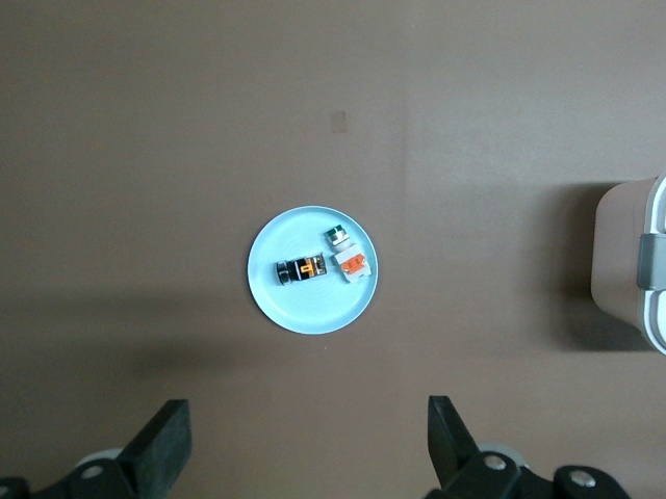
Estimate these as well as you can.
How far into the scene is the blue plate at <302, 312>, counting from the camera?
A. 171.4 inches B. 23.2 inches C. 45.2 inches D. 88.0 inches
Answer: B.
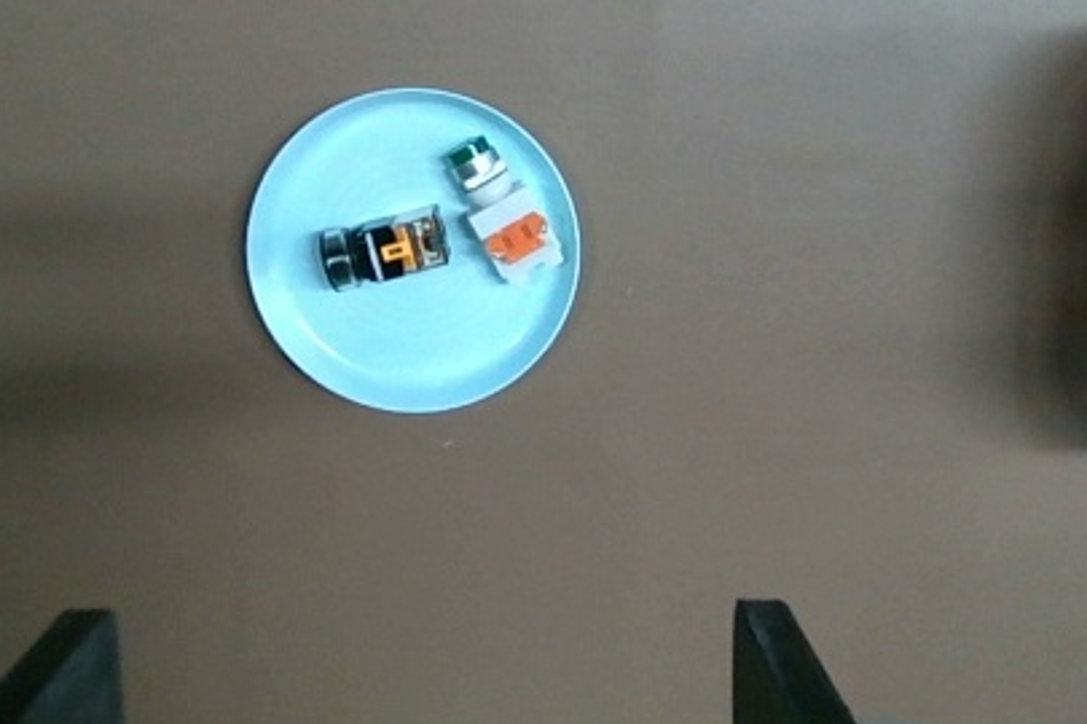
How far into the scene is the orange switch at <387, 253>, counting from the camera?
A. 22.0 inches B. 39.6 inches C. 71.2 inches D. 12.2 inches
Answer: A.
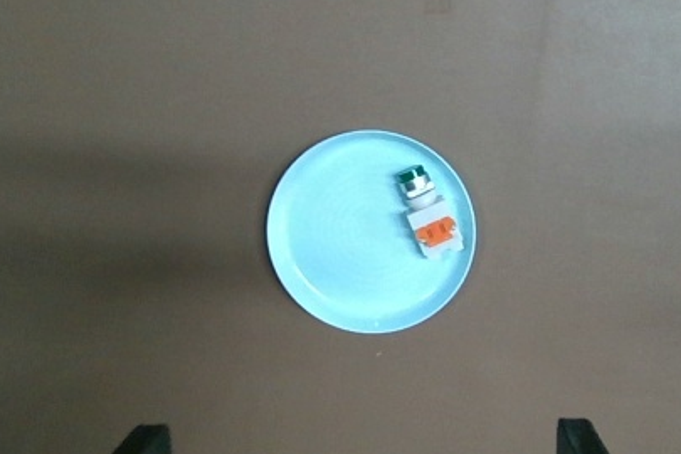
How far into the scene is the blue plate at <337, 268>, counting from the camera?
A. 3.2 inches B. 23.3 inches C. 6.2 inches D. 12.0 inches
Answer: B.
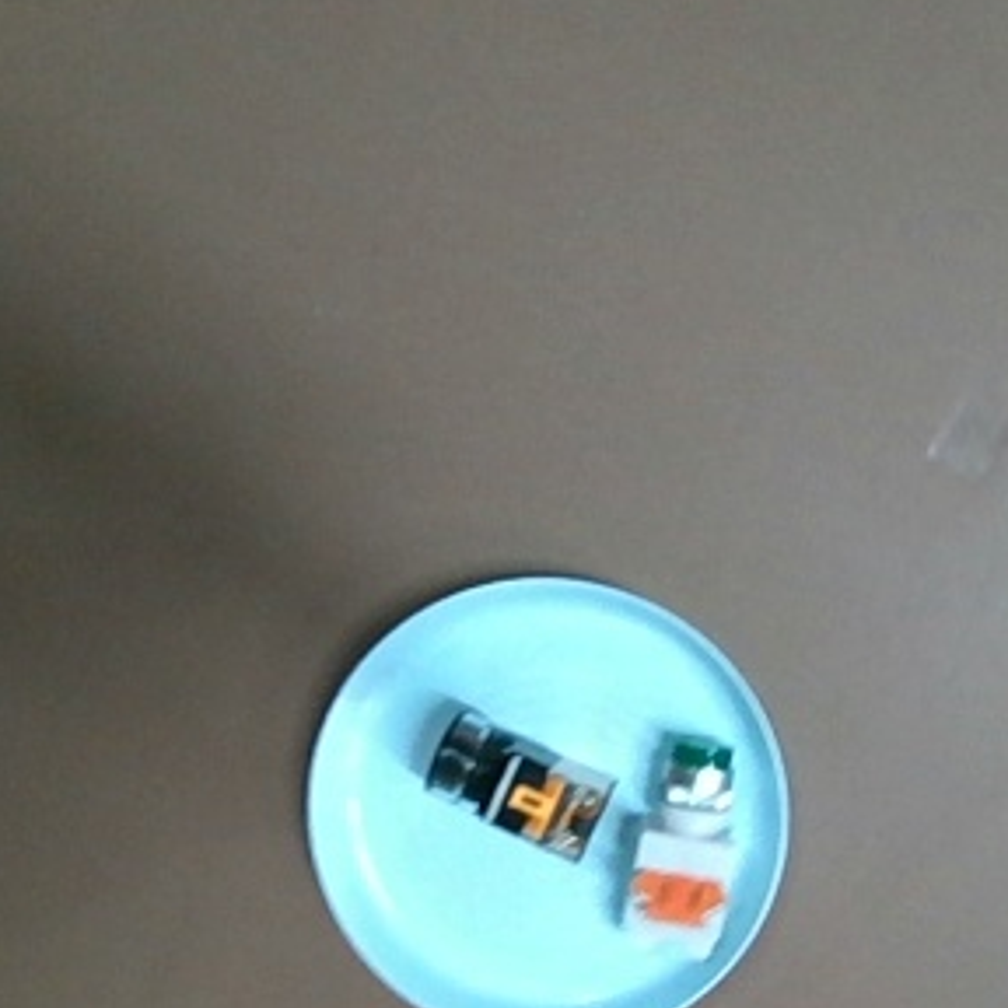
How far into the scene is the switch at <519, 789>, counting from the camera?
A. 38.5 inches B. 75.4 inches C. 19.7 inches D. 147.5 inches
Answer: C.
